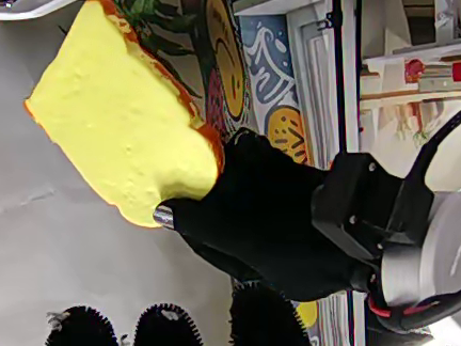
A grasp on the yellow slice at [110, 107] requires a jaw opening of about 0.12 m.
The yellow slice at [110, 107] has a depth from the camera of 0.36 m.
